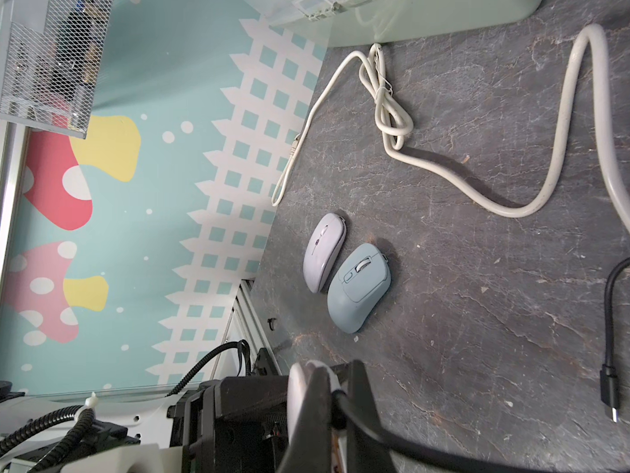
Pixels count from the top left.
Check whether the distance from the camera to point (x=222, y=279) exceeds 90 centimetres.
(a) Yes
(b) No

(b) No

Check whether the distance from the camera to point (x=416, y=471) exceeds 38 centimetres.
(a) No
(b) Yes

(a) No

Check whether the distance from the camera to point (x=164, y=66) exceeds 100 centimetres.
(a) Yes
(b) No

(b) No

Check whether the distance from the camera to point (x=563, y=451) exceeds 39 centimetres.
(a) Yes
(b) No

(b) No

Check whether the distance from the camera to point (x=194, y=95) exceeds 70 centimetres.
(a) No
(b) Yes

(a) No

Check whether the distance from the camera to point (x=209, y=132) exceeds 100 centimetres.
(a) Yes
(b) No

(b) No

